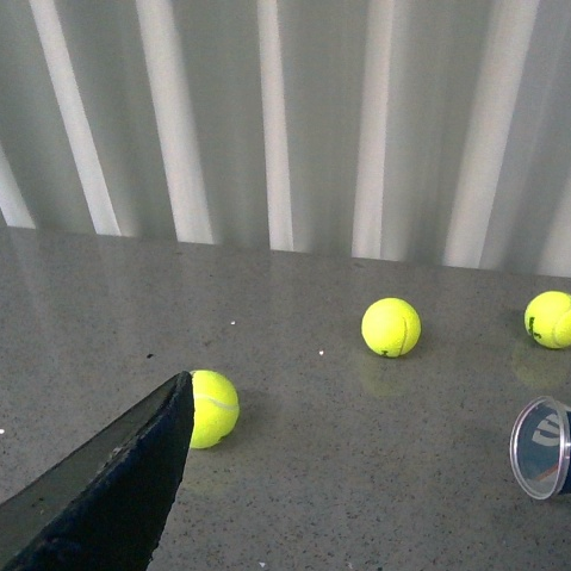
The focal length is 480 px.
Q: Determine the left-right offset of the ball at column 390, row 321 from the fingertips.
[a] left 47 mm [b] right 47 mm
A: [b]
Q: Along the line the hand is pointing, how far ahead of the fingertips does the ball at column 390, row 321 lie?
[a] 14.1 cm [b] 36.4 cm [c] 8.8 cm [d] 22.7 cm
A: [b]
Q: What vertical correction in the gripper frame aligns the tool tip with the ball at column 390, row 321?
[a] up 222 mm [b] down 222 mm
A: [b]
